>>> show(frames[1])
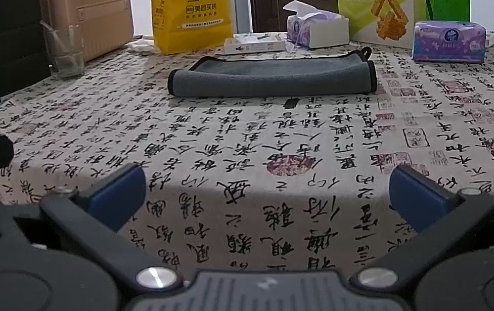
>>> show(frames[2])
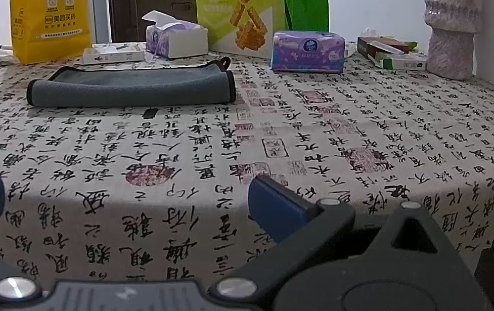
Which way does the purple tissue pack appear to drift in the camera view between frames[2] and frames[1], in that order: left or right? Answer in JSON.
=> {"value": "right"}
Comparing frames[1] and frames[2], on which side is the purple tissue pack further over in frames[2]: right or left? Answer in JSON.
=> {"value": "left"}
